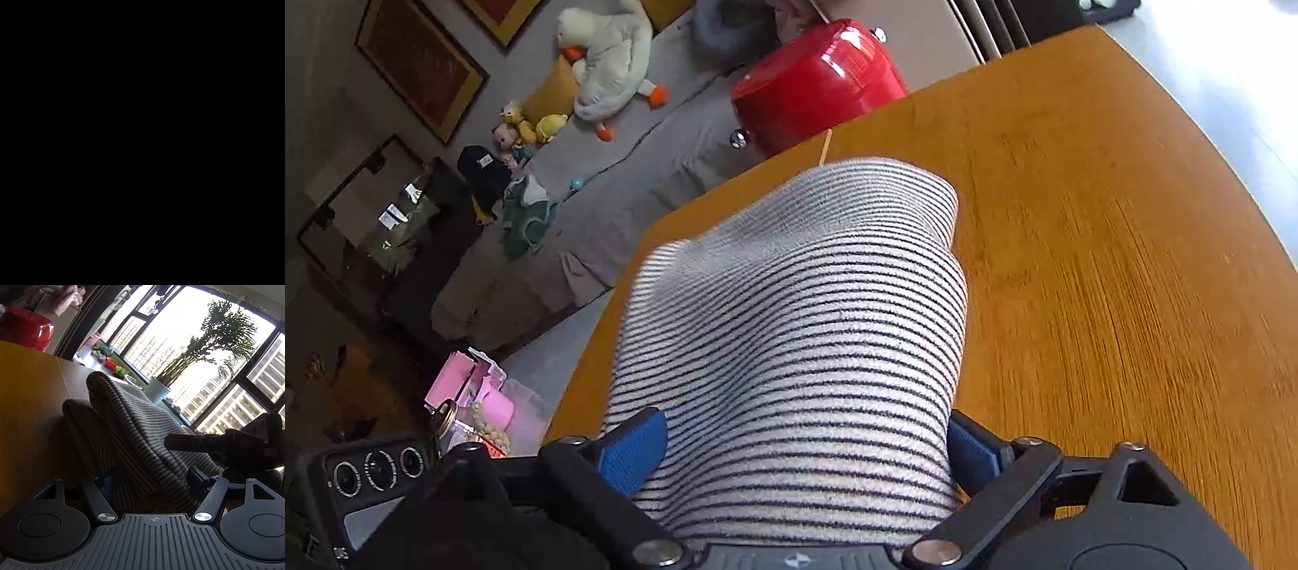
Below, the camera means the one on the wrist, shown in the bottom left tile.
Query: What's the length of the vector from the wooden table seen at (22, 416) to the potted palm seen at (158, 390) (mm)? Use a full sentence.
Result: As the crow flies, the wooden table seen at (22, 416) to the potted palm seen at (158, 390) is 1930 millimetres.
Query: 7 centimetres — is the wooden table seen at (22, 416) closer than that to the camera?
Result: Nope.
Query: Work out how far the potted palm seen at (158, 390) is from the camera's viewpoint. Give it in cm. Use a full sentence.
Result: The range from the camera to the potted palm seen at (158, 390) is 200.2 centimetres.
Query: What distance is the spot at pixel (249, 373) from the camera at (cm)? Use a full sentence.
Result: From the lens, the spot at pixel (249, 373) is about 170.2 centimetres away.
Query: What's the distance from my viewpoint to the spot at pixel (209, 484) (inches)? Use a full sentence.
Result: Looking through the camera, the spot at pixel (209, 484) is about 4.1 inches away.
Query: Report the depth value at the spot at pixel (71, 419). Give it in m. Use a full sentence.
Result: Seen from the camera, the spot at pixel (71, 419) lies at a depth of 0.184 metres.
